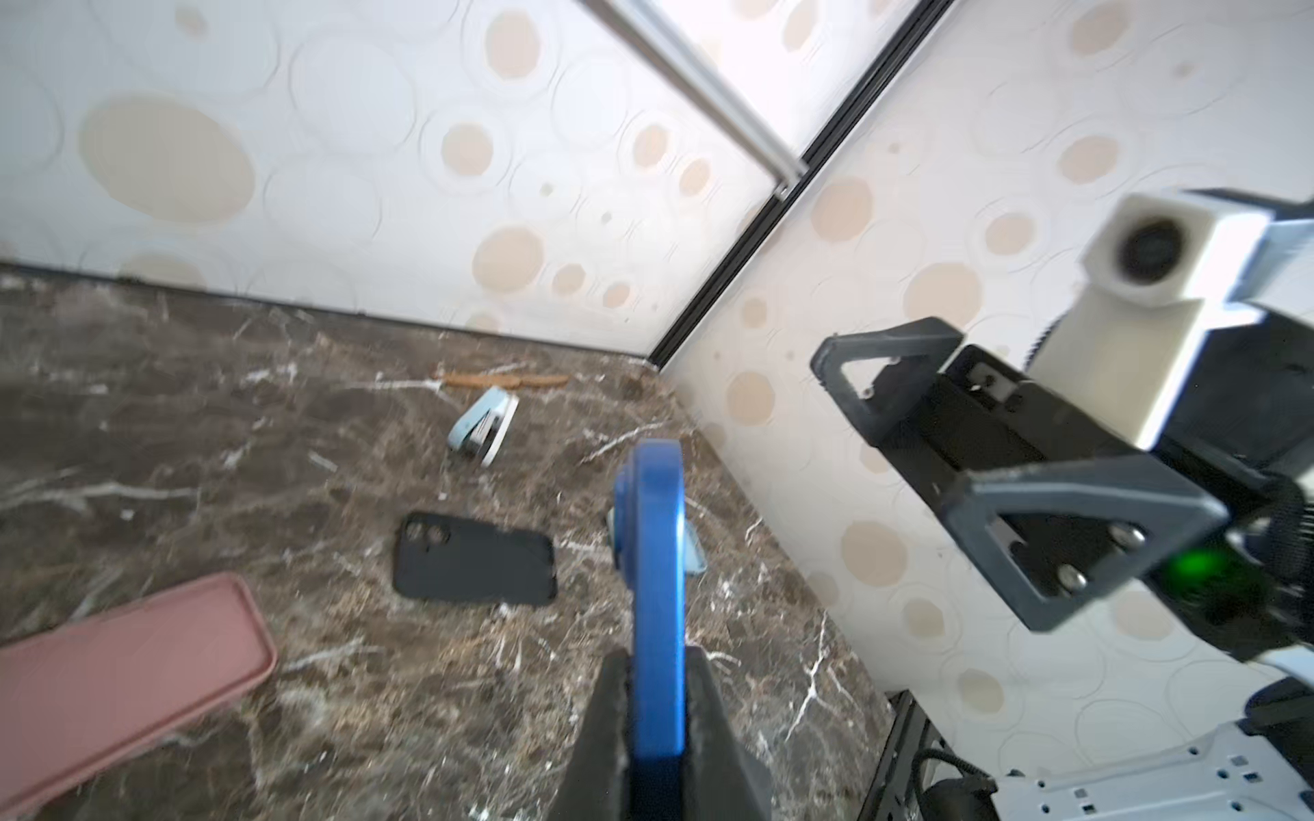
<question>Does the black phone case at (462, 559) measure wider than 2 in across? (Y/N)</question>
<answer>Y</answer>
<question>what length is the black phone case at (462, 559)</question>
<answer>5.7 in</answer>
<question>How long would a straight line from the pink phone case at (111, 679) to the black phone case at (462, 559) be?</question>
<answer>8.3 in</answer>
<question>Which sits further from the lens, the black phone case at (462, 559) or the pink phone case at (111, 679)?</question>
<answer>the black phone case</answer>
